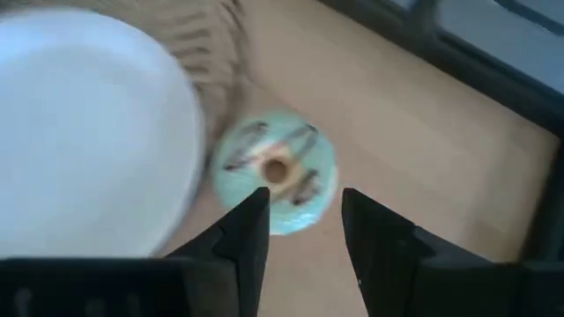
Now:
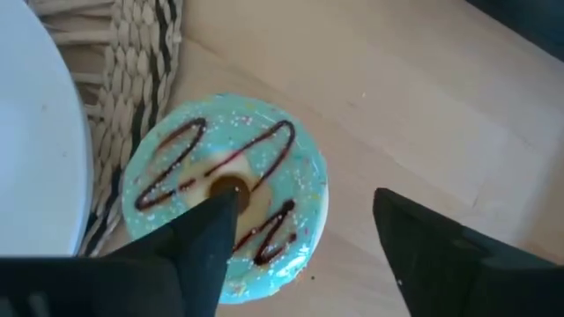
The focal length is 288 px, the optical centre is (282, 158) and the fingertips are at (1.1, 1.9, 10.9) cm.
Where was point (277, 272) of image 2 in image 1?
[305, 213]
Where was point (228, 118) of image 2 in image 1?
[279, 122]
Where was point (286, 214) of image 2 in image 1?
[312, 177]
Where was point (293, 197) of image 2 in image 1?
[315, 168]
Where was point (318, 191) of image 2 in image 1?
[330, 165]
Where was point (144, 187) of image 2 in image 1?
[228, 156]
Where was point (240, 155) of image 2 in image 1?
[286, 143]
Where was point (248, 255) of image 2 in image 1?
[288, 199]
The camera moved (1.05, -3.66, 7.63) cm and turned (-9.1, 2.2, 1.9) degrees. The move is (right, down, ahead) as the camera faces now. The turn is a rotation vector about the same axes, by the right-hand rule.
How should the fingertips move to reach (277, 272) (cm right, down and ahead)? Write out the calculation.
Match in image 1: (305, 213)
Lens distortion: small
Without the rotation = (305, 213) rotated by (9.1, -2.2, -1.9) degrees = (295, 166)
Shift in y = 166 - 272 = -106 px
Pixels from centre = 166 - 158 = 8 px
Depth = (focal length × move down - pixels from centre × move ahead) / shift = (288 × (-3.66) - 8 × 7.63) / (-106) = (-1054.08 - 61.04) / (-106) = -1115.12 / (-106) = 10.5 cm
Right of the camera = (x - centre x) × depth / focal length = (277 - 282) × 10.5 / 288 = -0.2 cm
Down from the camera = (y - centre y) × depth / focal length = (272 - 158) × 10.5 / 288 = 4.2 cm
Offset = (right, down, depth) - fingertips = (-0.2, 4.2, 10.5) - (1.1, 1.9, 10.9) = (-1.3, 2.3, -0.4) cm
Would closing now pinch that exact spot? no
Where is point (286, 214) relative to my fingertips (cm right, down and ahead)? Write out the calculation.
Match in image 1: (312, 177)
Lens distortion: small
Without the rotation = (312, 177) rotated by (9.1, -2.2, -1.9) degrees = (301, 130)
Shift in y = 130 - 214 = -84 px
Pixels from centre = 130 - 158 = -28 px
Depth = (focal length × move down - pixels from centre × move ahead) / shift = (288 × (-3.66) - (-28) × 7.63) / (-84) = (-1054.08 - (-213.64)) / (-84) = -840.44 / (-84) = 10.0 cm
Right of the camera = (x - centre x) × depth / focal length = (286 - 282) × 10.0 / 288 = 0.1 cm
Down from the camera = (y - centre y) × depth / focal length = (214 - 158) × 10.0 / 288 = 1.9 cm
Offset = (right, down, depth) - fingertips = (0.1, 1.9, 10.0) - (1.1, 1.9, 10.9) = (-1.0, 0.0, -0.9) cm
Would closing now pinch that exact spot? yes
